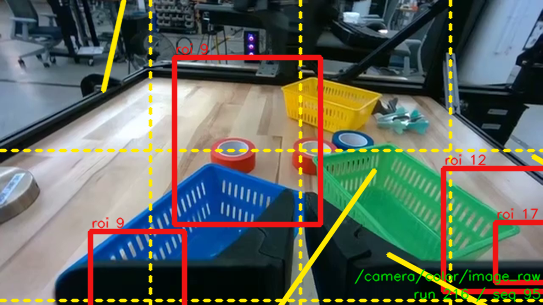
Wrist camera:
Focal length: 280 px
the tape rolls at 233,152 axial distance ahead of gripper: 10.6 inches.
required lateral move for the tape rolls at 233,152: Left.
